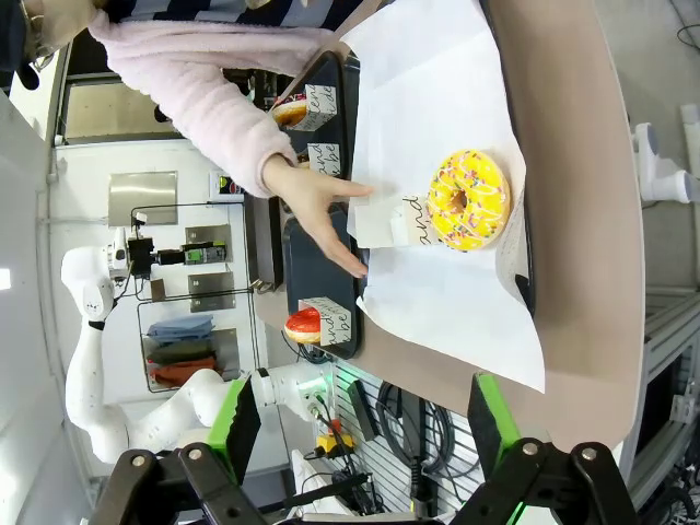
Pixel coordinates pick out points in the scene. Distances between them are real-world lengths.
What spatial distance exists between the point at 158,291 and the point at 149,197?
949 mm

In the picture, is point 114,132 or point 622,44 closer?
point 622,44

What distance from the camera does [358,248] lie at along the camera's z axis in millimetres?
582

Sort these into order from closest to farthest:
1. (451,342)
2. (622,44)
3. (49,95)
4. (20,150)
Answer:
1. (451,342)
2. (622,44)
3. (20,150)
4. (49,95)

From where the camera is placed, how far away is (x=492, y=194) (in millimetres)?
315

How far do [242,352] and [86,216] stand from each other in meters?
2.151

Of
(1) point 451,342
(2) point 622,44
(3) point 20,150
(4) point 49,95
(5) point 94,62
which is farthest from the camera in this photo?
(5) point 94,62

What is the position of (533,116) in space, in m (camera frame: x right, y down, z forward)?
(0.153, -0.133, 0.301)

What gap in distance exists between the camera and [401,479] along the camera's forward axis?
78.8cm

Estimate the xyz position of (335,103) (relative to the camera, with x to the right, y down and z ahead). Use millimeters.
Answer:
(-33, -271, 606)

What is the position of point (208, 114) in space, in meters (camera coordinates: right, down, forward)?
(-0.237, -0.252, 0.578)

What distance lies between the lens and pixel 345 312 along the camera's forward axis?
622 mm

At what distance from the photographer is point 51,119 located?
116.87 inches

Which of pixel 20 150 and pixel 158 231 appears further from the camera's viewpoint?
pixel 158 231

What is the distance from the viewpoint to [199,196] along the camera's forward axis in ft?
12.498

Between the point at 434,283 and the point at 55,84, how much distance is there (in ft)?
14.572

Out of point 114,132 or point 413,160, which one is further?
point 114,132

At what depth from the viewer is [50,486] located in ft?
7.192

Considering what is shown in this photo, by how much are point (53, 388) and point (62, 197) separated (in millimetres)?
1865

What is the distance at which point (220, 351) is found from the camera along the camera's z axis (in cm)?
388.1

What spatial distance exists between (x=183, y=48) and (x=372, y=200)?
1.548 ft

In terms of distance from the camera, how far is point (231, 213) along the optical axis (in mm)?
3957

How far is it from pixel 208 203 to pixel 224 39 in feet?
11.452
